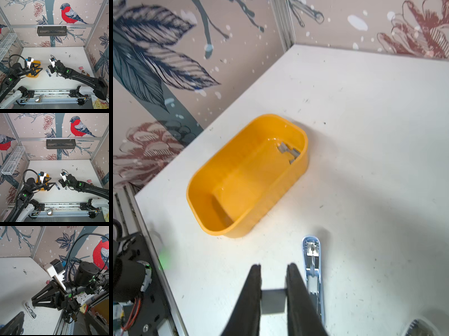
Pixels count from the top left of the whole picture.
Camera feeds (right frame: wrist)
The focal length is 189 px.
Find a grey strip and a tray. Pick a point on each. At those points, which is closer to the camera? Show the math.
Grey strip: pixel (273, 301), depth ≈ 7.9 cm
Tray: pixel (276, 198), depth ≈ 35.2 cm
Depths: 7.9 < 35.2
Closer to the camera: grey strip
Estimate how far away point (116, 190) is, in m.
0.565
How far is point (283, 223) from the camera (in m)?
0.344
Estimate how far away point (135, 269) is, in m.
0.342
